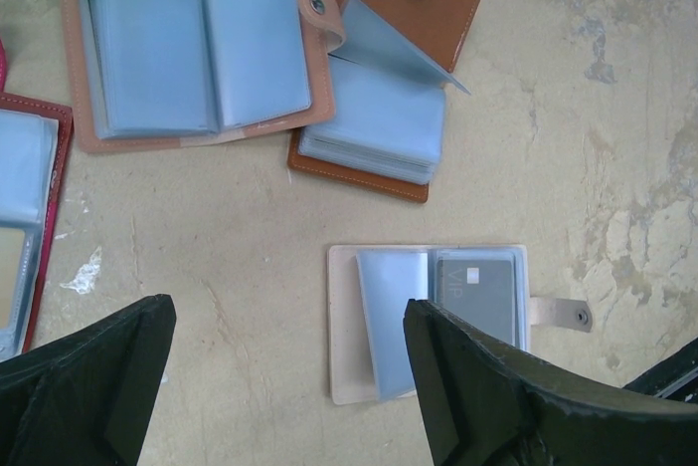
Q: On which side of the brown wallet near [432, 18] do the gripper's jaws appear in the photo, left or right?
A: Left.
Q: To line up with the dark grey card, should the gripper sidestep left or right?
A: Right.
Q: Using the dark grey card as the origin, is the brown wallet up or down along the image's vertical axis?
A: Up.
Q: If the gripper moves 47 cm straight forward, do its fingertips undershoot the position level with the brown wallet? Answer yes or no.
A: No.
